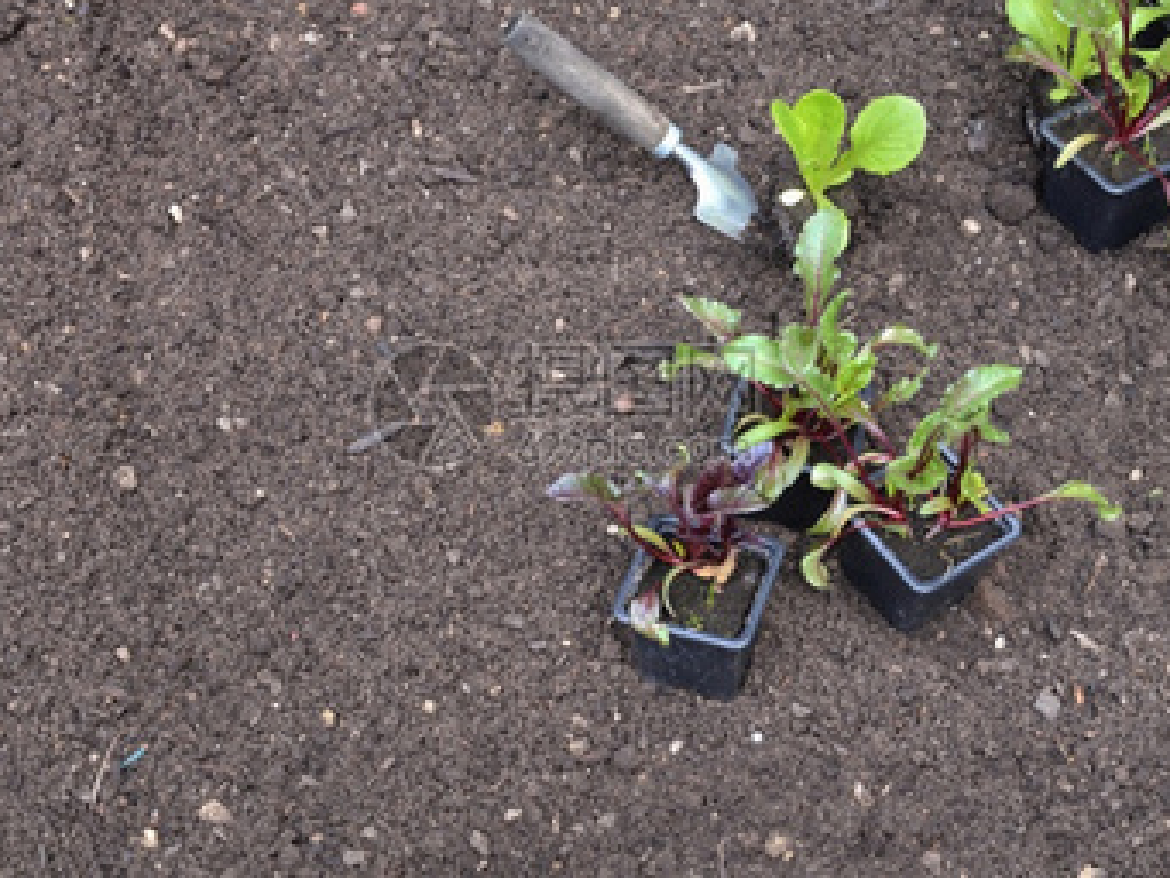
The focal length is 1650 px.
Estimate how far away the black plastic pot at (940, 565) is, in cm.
210.0
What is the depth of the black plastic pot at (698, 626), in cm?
207.2
